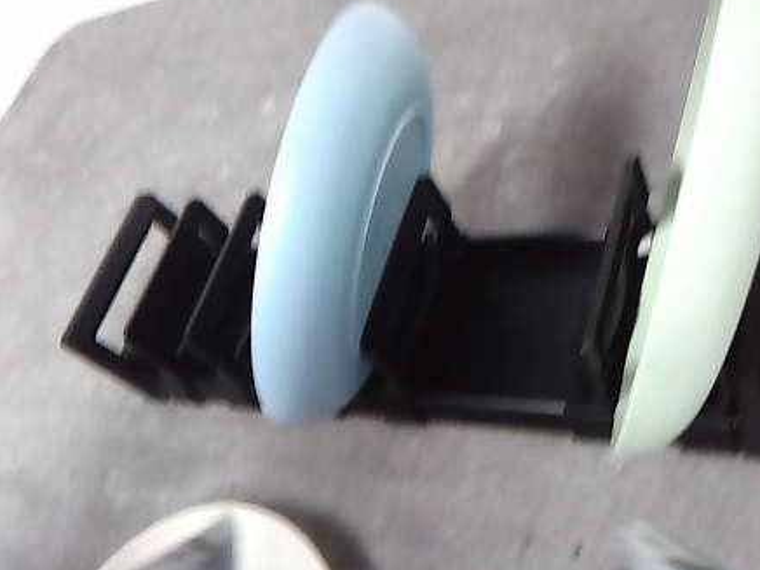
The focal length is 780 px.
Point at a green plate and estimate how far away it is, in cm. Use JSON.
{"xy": [712, 201], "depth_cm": 20.8}
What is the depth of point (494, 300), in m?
0.440
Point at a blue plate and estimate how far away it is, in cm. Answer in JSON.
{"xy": [337, 217], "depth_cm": 29.0}
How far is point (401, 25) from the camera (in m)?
0.339
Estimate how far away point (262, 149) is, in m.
0.629
